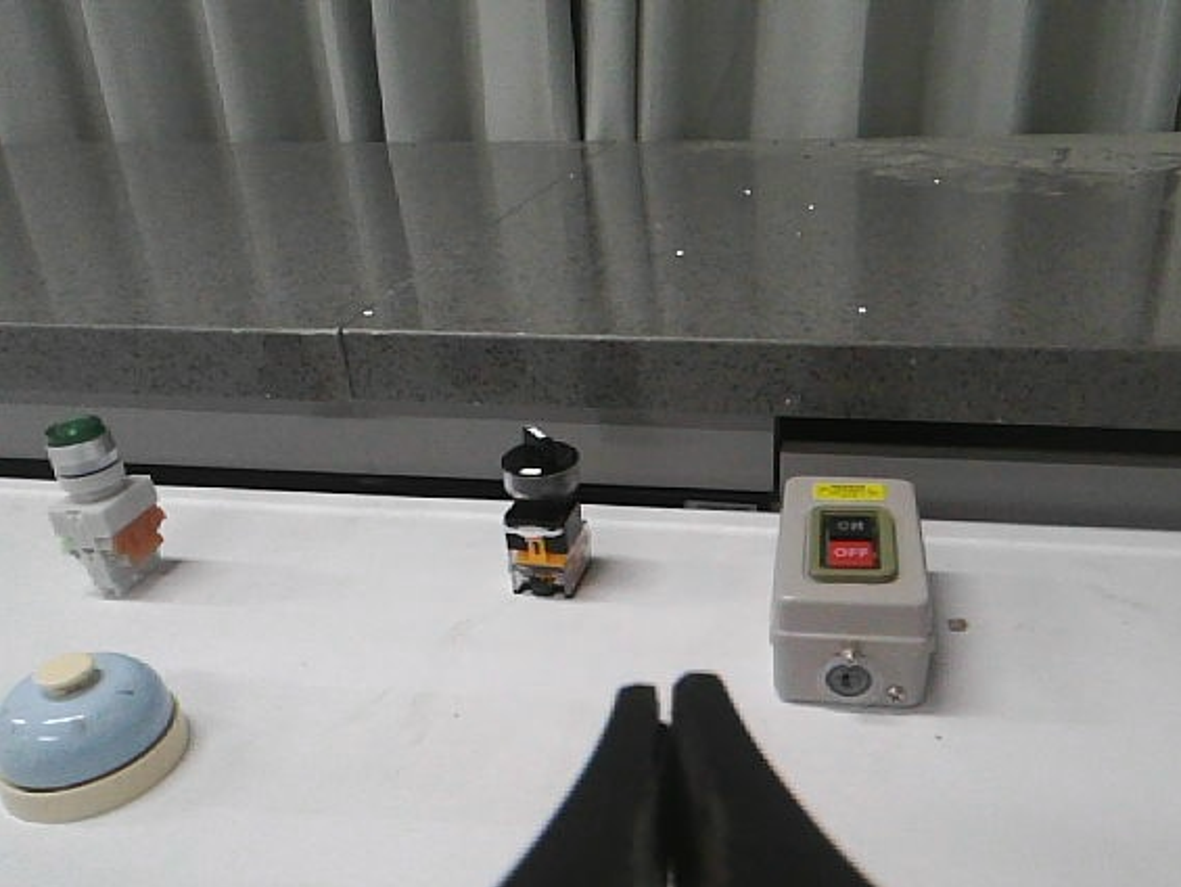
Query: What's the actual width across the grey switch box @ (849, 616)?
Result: 0.055 meters
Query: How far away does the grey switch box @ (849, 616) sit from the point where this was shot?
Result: 0.373 meters
